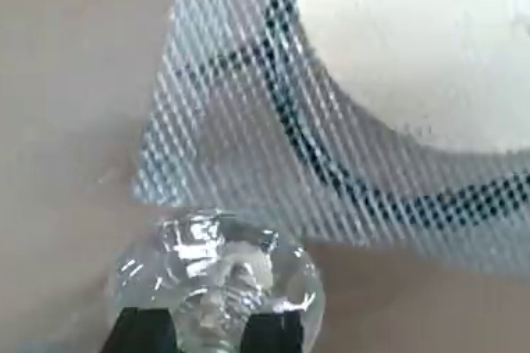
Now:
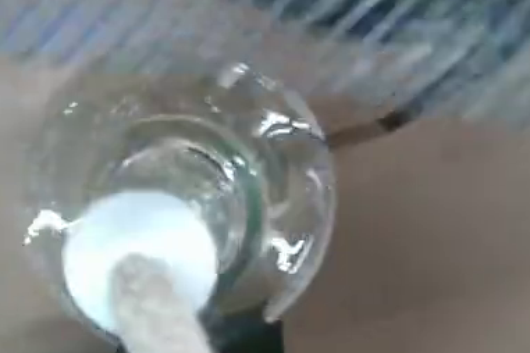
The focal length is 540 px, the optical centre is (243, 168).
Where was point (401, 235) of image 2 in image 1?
[399, 282]
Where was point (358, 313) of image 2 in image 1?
[364, 336]
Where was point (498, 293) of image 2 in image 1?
[466, 329]
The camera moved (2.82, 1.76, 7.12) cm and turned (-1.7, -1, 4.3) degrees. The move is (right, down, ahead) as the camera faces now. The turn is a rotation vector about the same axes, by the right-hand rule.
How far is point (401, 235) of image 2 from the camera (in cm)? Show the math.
Match in image 1: (399, 282)
Lens distortion: small
Corrected for the turn = (399, 282) rotated by (1.7, 1, -4.3) degrees = (416, 254)
Shift in y = 254 − 235 = 19 px
Pixels from centre = 254 − 168 = 86 px
Depth = (focal length × move down − pixels from centre × move ahead) / shift = (540 × 1.76 − 86 × 7.12) / 19 = (950.4 − 612.32) / 19 = 338.08 / 19 = 17.8 cm
